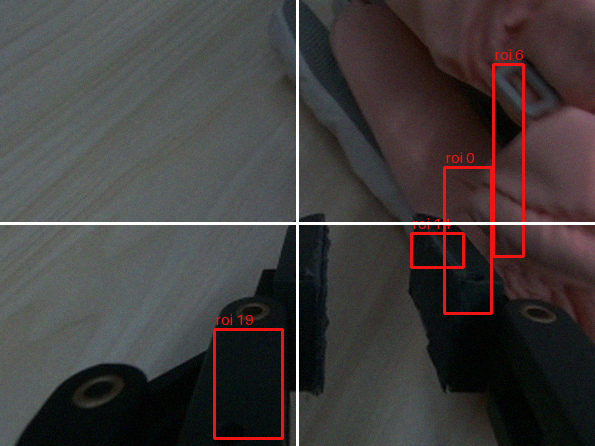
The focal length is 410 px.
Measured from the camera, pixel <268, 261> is 16 centimeters away.
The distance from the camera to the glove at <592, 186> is 9 centimeters.
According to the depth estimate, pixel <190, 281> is 16 centimeters from the camera.
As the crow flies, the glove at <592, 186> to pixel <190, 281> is 13 centimeters.
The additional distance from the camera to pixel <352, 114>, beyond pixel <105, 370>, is 10 centimeters.
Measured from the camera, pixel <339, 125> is 17 centimeters away.
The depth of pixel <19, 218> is 17 centimeters.
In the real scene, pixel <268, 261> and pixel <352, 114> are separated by 7 centimeters, point to point.
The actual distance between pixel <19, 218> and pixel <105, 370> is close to 13 centimeters.
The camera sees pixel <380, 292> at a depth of 15 centimeters.
